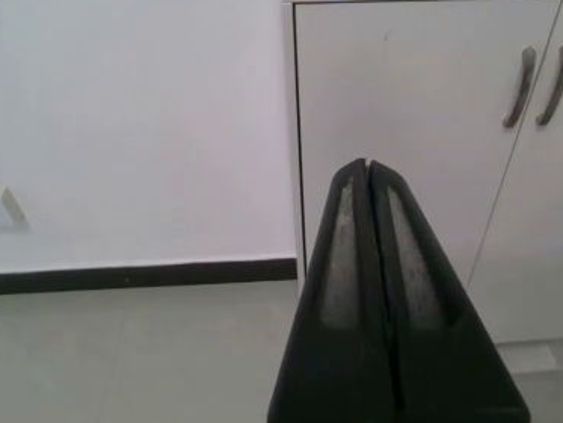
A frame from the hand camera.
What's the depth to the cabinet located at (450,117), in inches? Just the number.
22.8
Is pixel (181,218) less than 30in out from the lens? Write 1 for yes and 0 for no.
0
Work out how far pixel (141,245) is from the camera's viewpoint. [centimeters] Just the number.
121.0
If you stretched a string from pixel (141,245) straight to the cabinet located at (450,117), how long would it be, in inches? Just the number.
33.4
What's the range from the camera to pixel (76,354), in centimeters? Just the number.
119.6
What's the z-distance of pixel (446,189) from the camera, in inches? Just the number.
26.2
